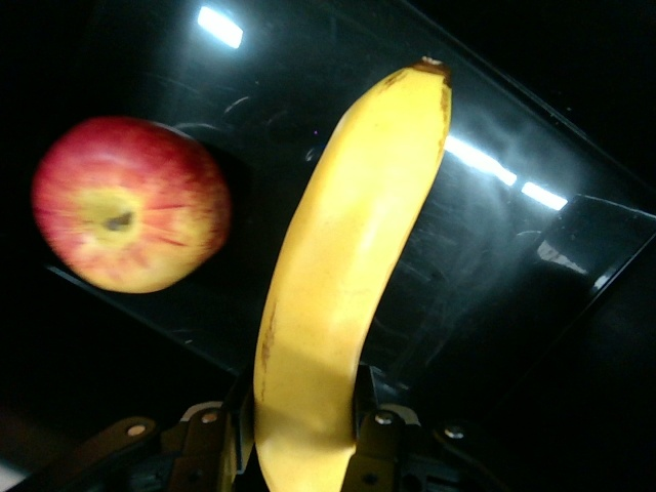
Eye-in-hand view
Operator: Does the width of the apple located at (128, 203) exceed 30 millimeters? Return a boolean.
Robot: True
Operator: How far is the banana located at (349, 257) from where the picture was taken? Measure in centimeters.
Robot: 12.1 centimeters
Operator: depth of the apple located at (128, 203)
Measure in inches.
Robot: 5.8 inches
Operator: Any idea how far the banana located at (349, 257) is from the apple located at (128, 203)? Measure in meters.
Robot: 0.087 meters
